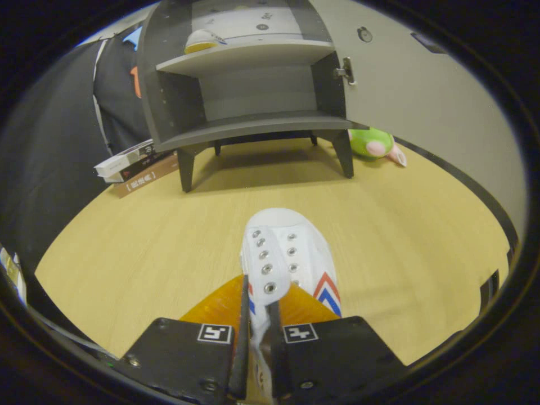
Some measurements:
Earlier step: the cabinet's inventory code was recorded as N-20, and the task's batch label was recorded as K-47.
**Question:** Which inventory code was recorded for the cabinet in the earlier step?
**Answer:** N-20

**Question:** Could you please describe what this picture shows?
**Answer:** A gripper is at a white shoe on a wood-toned surface, facing an open grey cabinet with a green plush toy and some books nearby.

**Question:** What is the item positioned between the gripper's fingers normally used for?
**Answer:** Wearing on the foot

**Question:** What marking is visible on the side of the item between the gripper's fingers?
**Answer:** It bears red and blue chevron-shaped stripes.

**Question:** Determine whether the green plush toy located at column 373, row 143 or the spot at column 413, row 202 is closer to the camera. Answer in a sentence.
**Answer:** The spot at column 413, row 202 sits closer.

